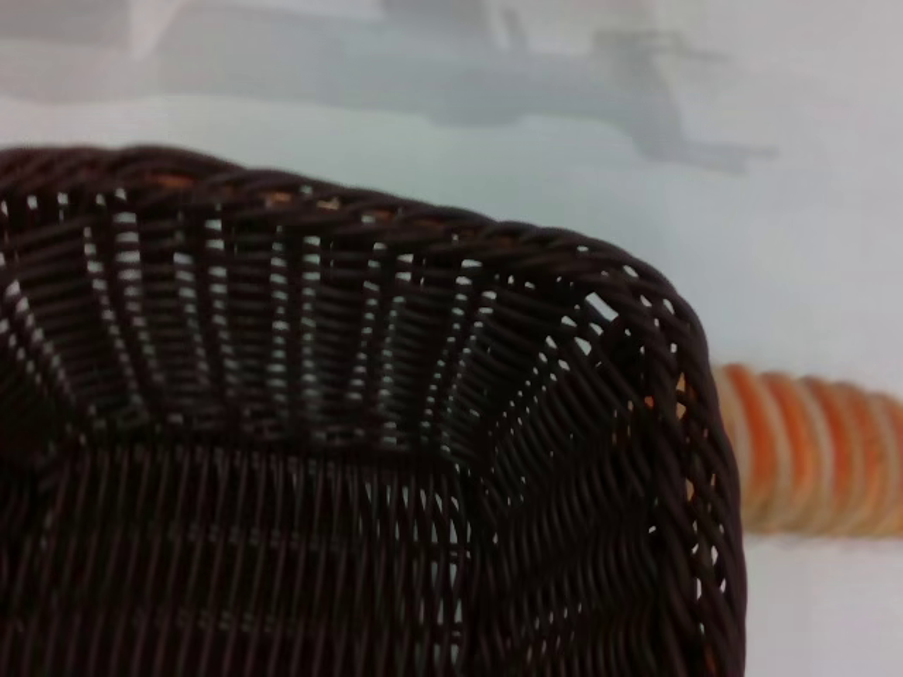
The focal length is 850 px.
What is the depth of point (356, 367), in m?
0.252
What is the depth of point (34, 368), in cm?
23.1
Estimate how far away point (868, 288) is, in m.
0.416
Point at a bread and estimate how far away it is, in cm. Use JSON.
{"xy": [811, 449], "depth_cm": 29.0}
